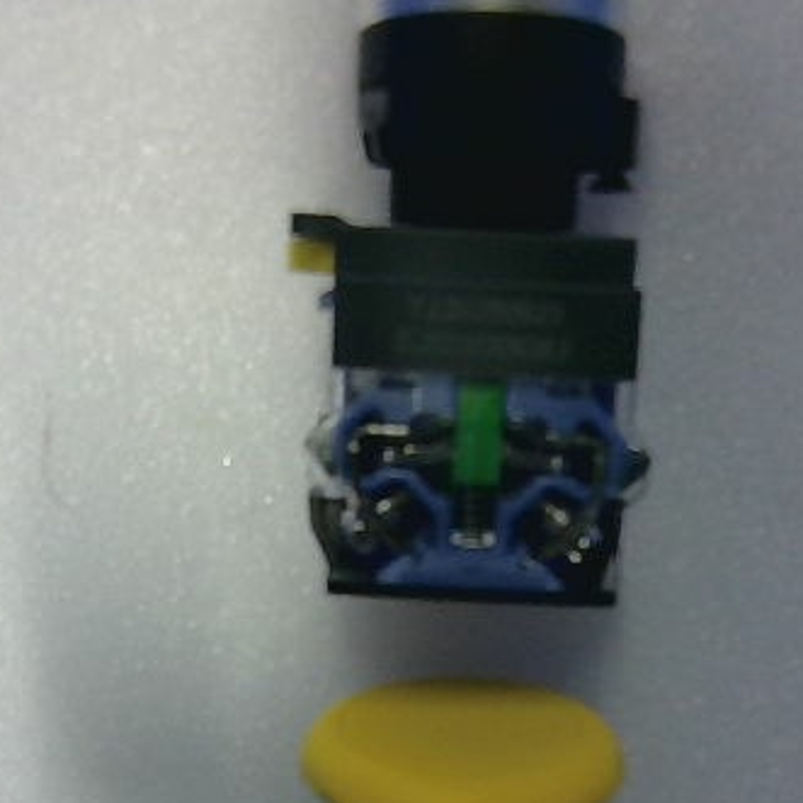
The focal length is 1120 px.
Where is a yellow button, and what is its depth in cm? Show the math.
Location: (442, 760)
Edges: (304, 759), (622, 759)
Apparent span = 622 - 304 = 318 px
Real span ≈ 3.7 cm
Depth = focal length * real span / apparent span = 1120 * 3.7 / 318 = 13.0 cm
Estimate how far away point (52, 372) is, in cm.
14.8
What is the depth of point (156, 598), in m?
0.15
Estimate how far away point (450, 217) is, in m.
0.12
